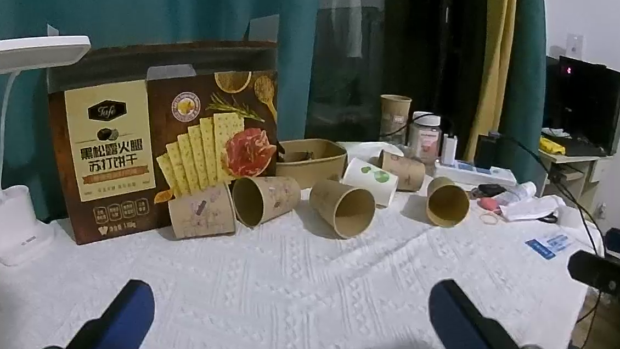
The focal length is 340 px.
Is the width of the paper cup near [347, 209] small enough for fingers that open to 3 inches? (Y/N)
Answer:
N
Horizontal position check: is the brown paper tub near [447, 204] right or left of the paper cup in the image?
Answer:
Right
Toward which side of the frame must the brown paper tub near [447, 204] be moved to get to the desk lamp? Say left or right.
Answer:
Left
